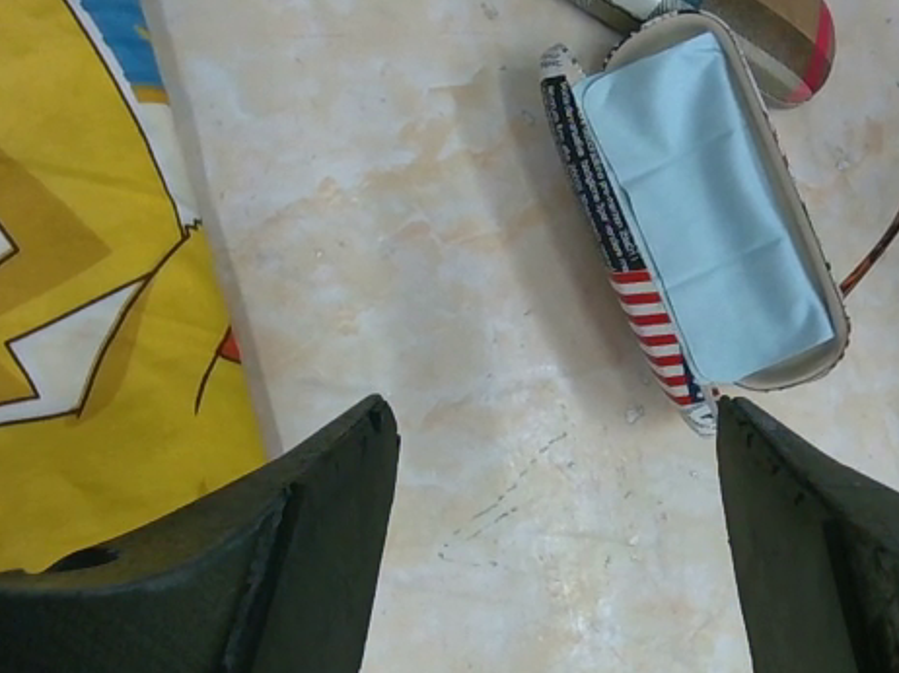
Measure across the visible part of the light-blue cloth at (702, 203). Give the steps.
Physical size ~ 13.6 cm
Endpoints: (643, 59), (769, 367)
Size in pixels = sqrt((769 - 643)**2 + (367 - 59)**2) = 333 px
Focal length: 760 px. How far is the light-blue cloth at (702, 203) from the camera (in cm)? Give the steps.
Depth = focal length * physical size / size in pixels = 760 * 13.6 / 333 = 31.0 cm
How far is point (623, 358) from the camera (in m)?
0.319
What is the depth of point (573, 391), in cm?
30.9
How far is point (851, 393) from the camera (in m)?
0.365
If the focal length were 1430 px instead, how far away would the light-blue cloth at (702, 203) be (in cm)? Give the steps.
Depth = focal length * physical size / size in pixels = 1430 * 13.6 / 333 = 58.4 cm
